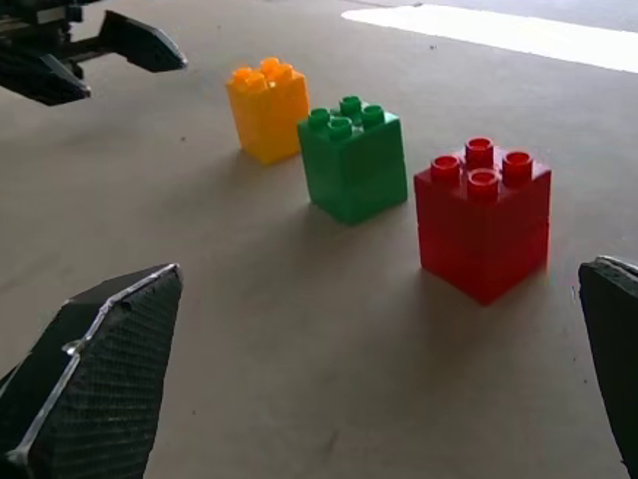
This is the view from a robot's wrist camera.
Prompt: Can you tell how far the red cube located at x=483, y=218 is from the camera (millimeters)? Return JSON.
Response: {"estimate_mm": 172}

Prompt: Which one is closer to the lens, the surface at x=253, y=159 or the surface at x=345, y=307, in this image? Return JSON.
Response: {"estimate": "surface at x=345, y=307"}

Prompt: How far is the surface at x=5, y=219 from where the picture was taken (millimeters)? Return JSON.
Response: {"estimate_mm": 293}

Prompt: how far is it the red cube located at x=483, y=218 to the surface at x=597, y=18
Use millimeters. Return JSON.
Response: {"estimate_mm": 300}

